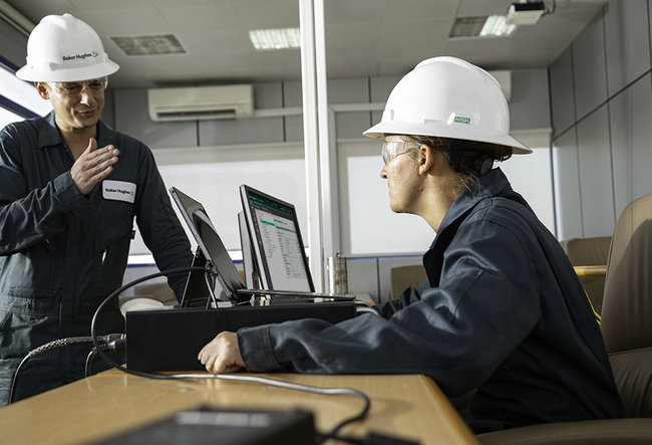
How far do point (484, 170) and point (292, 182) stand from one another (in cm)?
492

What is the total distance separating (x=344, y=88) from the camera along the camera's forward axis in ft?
22.1

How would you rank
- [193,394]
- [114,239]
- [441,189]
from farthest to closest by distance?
[114,239] > [441,189] > [193,394]

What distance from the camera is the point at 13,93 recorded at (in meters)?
4.73

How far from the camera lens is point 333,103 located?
6.78 metres

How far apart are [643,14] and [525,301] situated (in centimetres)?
456

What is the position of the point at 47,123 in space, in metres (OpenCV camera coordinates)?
(-0.86, -0.31, 1.87)

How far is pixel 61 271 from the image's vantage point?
1.74 m

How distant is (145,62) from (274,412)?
6089 mm

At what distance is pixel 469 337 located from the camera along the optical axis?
833 millimetres

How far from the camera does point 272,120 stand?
6.25 meters

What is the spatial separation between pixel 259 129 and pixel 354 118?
1134 mm

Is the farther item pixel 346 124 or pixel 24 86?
pixel 346 124

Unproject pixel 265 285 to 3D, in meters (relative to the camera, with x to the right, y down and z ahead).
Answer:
(-0.14, 0.15, 1.42)

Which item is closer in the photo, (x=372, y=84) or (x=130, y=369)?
(x=130, y=369)

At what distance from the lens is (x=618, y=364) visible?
1.36 metres

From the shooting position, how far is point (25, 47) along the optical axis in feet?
16.4

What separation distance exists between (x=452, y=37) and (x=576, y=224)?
2.28 m

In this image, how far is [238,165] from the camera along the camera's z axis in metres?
6.40

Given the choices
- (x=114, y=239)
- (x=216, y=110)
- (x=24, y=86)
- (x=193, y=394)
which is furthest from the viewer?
(x=216, y=110)

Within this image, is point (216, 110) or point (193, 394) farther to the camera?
point (216, 110)

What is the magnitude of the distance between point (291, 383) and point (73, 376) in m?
1.08

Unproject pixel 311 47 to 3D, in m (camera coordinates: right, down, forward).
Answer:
(-0.07, -0.85, 2.96)
